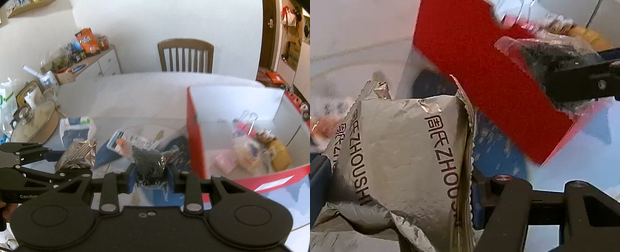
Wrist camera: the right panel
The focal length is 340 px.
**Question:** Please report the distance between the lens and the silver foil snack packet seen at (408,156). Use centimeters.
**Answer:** 12.4 centimeters.

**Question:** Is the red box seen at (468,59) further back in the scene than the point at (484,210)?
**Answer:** Yes.

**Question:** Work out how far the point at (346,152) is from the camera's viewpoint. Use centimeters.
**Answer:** 12.8 centimeters.

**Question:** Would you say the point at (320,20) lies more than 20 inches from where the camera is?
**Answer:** No.

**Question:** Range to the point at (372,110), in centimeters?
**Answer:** 13.1 centimeters.

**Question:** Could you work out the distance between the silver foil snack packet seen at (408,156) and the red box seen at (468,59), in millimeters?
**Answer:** 236 millimeters.

